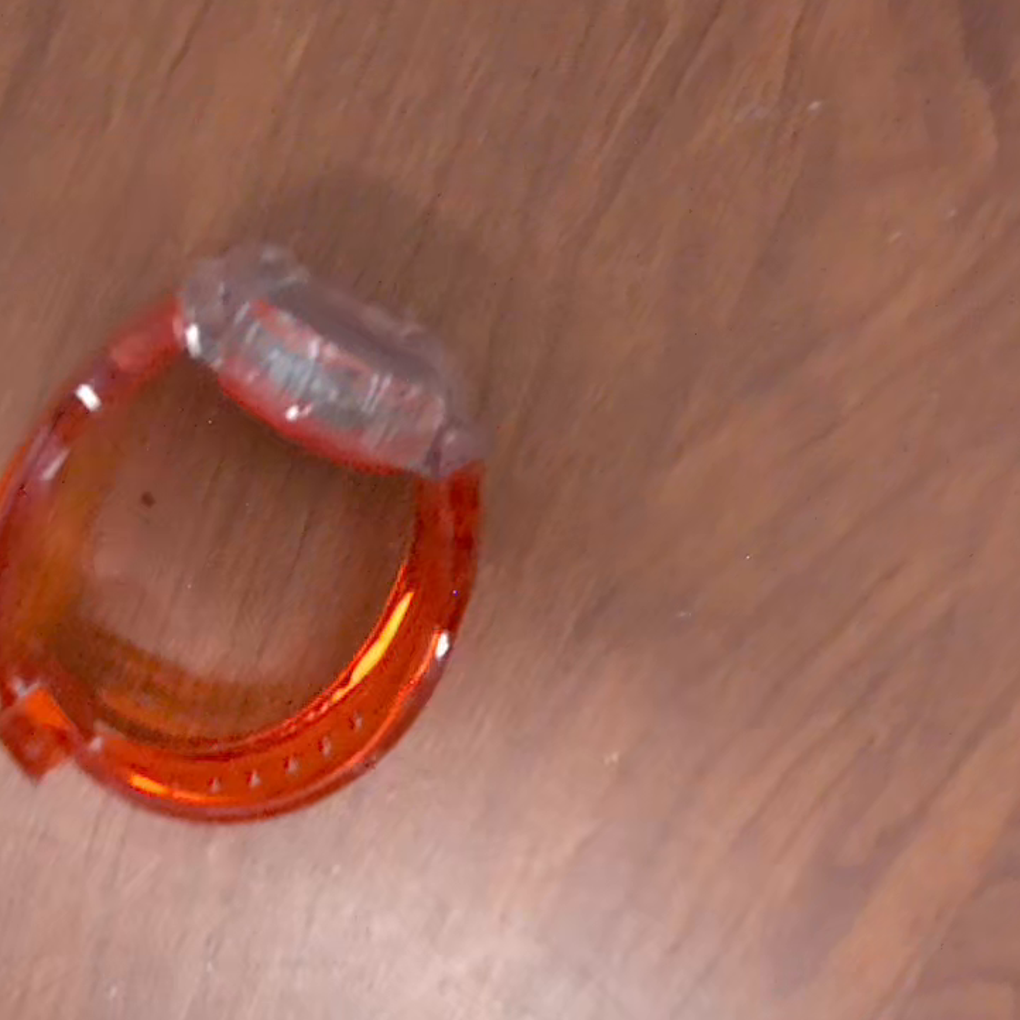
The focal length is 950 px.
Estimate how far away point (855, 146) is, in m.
0.14
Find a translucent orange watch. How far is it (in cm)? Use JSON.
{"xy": [336, 375], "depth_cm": 11.7}
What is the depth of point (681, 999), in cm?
16.5
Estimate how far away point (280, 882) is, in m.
0.16
